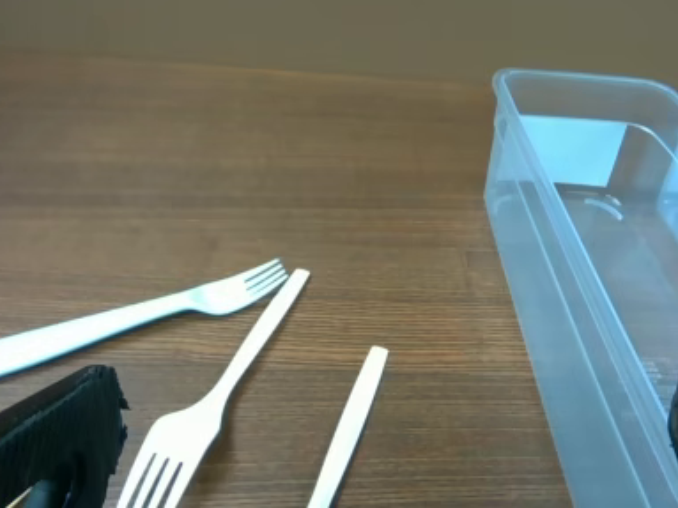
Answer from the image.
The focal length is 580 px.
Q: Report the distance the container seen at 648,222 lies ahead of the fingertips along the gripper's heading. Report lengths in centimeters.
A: approx. 31.1 cm
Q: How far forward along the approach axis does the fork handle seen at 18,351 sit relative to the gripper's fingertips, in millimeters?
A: approx. 147 mm
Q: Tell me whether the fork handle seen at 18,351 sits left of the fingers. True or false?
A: true
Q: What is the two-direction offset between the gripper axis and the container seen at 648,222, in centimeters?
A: 19.0 cm to the right, then 14.1 cm down
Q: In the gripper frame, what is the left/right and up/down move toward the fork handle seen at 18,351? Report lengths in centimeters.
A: 18.8 cm to the left, then 12.3 cm down
